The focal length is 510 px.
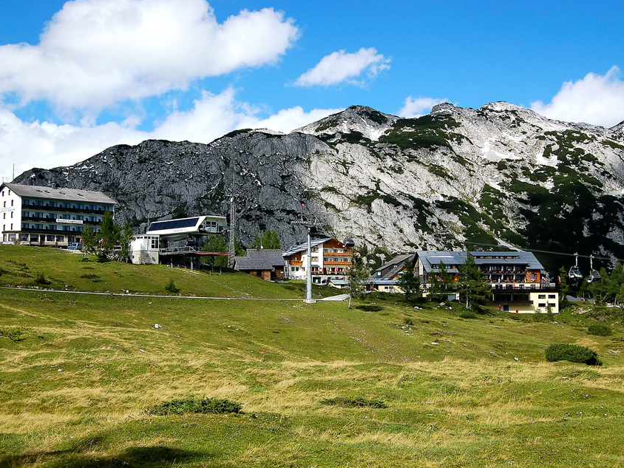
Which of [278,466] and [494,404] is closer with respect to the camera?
[278,466]

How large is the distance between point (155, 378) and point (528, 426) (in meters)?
22.1

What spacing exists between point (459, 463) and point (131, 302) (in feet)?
197

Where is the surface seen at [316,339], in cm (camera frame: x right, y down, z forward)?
(54, 1189, 5742)

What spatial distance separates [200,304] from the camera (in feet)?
242

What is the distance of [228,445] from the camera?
784 inches

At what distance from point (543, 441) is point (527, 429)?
2243 millimetres

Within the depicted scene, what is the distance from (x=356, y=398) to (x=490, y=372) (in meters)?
15.9

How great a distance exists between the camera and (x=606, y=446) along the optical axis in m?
20.7

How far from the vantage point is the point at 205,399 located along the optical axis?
1053 inches

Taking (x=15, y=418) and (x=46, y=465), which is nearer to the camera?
(x=46, y=465)

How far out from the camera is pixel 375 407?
1112 inches

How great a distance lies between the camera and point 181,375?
112 ft

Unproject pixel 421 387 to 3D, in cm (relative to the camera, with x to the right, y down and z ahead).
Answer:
(734, 1029, 3423)

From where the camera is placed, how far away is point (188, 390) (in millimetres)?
30473

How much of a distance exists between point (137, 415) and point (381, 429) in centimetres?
1148

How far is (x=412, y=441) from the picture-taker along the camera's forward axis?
2146 centimetres

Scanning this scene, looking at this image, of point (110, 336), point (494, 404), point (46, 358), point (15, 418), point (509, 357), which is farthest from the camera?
point (509, 357)

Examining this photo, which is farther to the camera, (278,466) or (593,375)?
(593,375)

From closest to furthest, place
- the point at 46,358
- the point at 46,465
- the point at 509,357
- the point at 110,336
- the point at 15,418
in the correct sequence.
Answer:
1. the point at 46,465
2. the point at 15,418
3. the point at 46,358
4. the point at 110,336
5. the point at 509,357

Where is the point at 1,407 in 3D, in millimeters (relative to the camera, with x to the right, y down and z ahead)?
(-15338, 8604, 25330)

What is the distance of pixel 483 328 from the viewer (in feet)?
254

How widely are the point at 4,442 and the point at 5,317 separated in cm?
3341
